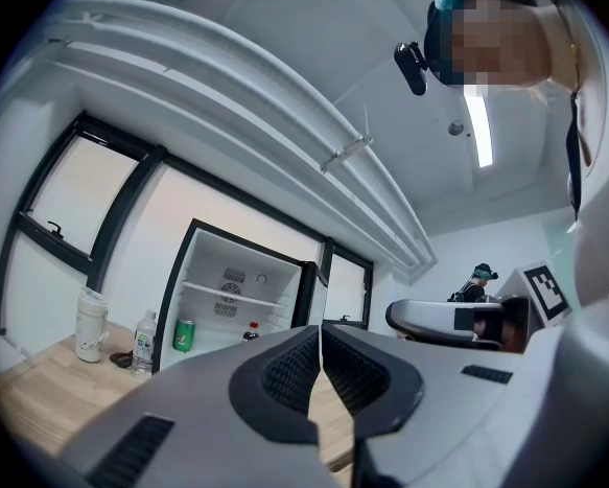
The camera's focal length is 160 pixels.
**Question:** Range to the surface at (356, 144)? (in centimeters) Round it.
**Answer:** 82 cm

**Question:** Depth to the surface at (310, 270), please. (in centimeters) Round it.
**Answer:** 56 cm

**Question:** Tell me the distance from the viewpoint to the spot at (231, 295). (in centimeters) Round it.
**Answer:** 49 cm

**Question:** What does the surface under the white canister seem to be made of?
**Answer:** It seems to be made of light-coloured wood or a wood-look material.

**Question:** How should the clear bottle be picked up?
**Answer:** Grip it gently around the middle, keeping it upright.

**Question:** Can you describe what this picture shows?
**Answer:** A wide-angle view past a gripper's dark jaws shows an open small fridge with a green can inside, a white canister and a clear bottle beside it, and people wearing head-mounted gear in a white room.

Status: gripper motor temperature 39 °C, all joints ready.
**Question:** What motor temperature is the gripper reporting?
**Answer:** The gripper motor temperature is reported as 39 °C.

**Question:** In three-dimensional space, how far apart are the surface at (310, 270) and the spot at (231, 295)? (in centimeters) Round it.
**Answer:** 29 cm

